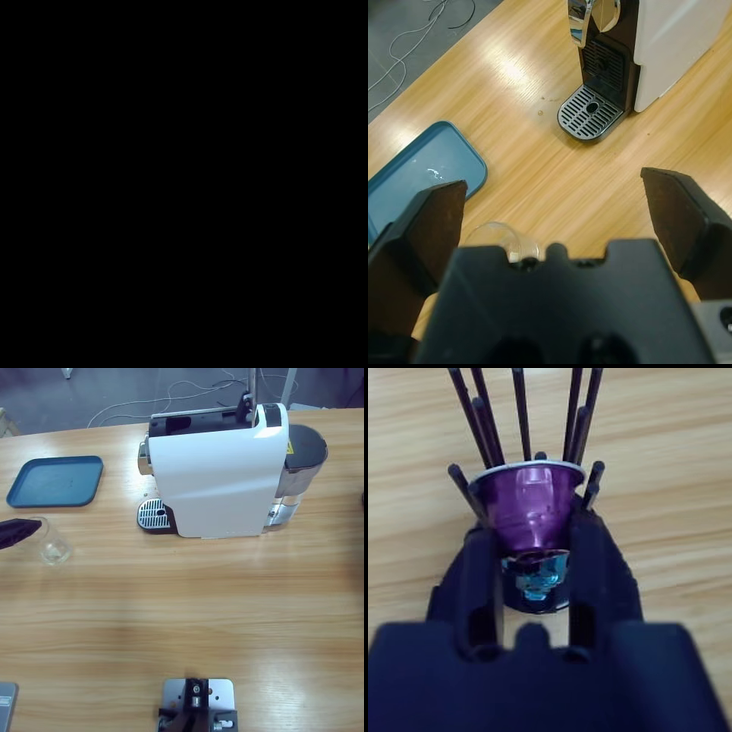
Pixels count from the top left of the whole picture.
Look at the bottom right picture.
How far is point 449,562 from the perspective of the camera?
298 millimetres

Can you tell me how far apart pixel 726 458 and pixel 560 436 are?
0.481 feet

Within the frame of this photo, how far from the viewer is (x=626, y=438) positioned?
12.74 inches

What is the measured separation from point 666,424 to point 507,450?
14.4cm

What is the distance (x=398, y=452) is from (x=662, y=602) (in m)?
0.26

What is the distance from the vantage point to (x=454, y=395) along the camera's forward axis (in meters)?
0.33

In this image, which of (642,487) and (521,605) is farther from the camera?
(642,487)

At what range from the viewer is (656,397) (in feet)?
1.09

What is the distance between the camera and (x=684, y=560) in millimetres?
305

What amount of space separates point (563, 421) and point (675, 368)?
0.12 metres

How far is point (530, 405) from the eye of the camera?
0.33m

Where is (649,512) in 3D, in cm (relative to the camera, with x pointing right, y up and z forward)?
(8.4, 3.2, 31.1)

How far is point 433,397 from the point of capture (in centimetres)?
32.6

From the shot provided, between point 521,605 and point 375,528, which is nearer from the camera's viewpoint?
point 521,605

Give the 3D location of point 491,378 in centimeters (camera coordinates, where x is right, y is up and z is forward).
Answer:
(-5.4, 16.1, 33.1)

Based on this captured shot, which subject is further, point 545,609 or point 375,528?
point 375,528

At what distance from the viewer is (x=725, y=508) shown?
0.31 meters
